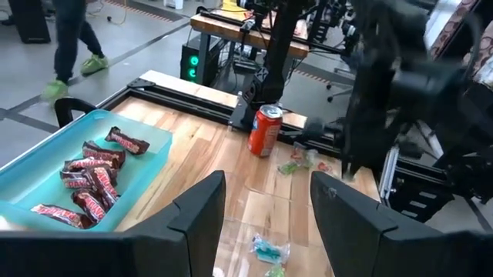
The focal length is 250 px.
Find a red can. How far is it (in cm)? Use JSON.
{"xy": [267, 121], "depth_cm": 57.7}
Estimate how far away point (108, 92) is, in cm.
224.5
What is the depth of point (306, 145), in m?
0.71
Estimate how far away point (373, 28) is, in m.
0.34
